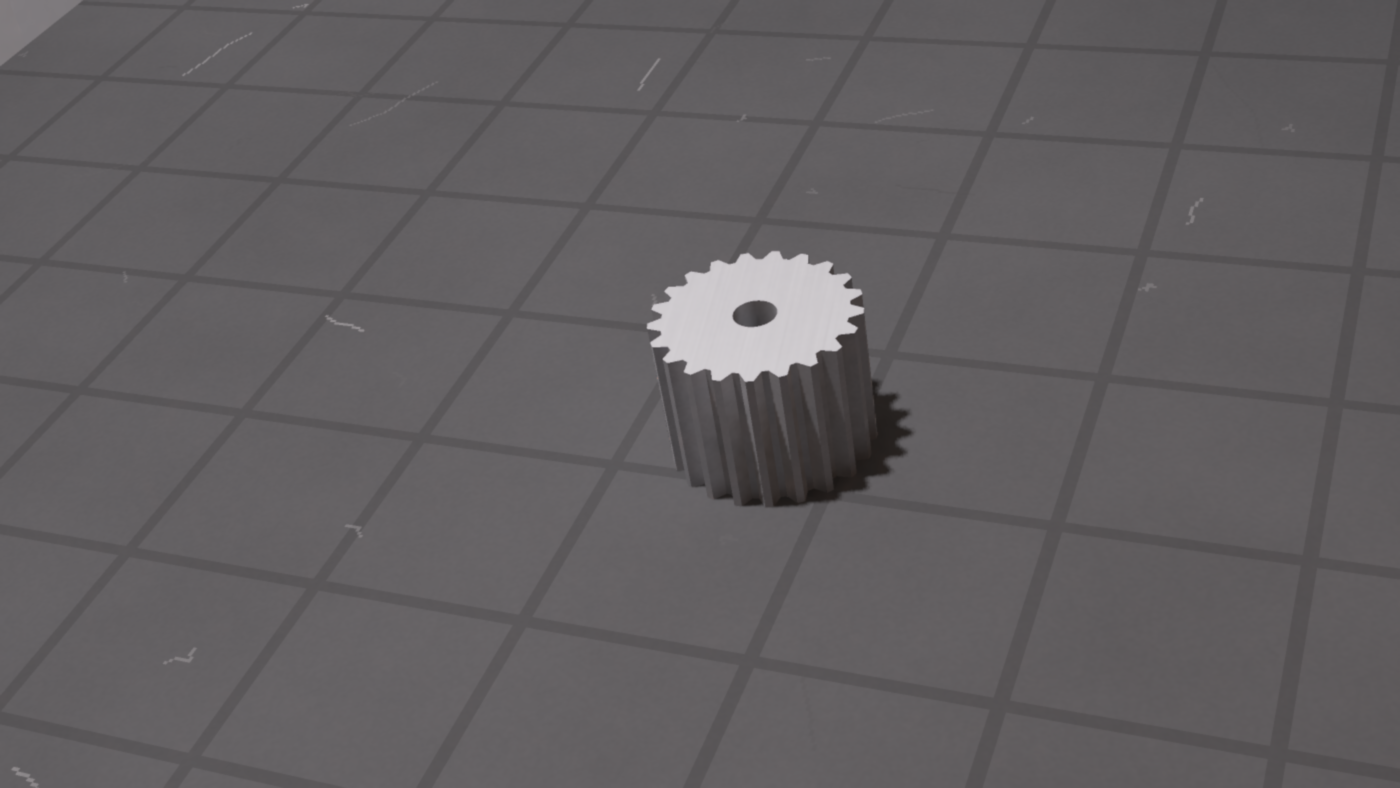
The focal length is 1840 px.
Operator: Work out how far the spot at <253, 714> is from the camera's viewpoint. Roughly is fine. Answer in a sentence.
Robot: It's roughly 23 centimetres from the lens.
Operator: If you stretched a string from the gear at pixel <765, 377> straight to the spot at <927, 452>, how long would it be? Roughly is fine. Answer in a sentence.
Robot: The distance is about 3 centimetres.
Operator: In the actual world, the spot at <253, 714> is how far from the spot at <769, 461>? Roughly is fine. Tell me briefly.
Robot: Somewhere around 7 centimetres.
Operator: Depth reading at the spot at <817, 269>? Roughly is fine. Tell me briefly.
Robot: Roughly 25 centimetres.
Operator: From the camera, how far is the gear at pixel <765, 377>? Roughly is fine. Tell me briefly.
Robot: Close to 23 centimetres.
